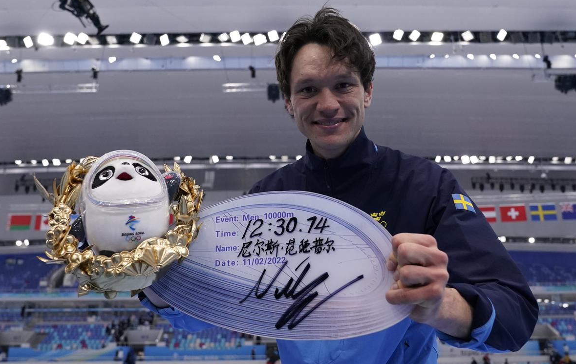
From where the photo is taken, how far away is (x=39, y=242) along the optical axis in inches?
640

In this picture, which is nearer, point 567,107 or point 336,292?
point 336,292

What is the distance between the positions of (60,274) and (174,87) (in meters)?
7.30

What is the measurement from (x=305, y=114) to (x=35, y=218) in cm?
1692

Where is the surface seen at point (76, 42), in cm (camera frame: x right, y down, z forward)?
(-392, -259, 956)

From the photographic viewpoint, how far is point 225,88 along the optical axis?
1072 cm

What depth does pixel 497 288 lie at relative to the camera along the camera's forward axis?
2.69 feet

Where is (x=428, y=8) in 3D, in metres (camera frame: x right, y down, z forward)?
(2.38, -2.94, 8.73)

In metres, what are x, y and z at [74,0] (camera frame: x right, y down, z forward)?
(-3.15, -2.68, 7.63)

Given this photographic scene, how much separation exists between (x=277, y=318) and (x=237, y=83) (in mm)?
10116

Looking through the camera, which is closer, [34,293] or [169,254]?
[169,254]

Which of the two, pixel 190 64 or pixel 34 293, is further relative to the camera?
pixel 34 293

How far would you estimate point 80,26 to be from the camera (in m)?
9.15

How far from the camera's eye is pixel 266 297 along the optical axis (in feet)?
3.15

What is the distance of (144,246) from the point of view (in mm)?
905

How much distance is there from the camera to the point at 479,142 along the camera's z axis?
14.6m

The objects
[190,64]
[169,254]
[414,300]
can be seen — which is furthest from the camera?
[190,64]

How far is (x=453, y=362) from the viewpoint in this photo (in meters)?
10.7

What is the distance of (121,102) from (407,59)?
6780 millimetres

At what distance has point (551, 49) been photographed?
10.7 m

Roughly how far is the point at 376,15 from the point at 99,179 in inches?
340

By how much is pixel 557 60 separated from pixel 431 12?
151 inches

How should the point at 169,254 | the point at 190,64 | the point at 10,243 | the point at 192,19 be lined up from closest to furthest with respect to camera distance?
the point at 169,254 < the point at 192,19 < the point at 190,64 < the point at 10,243
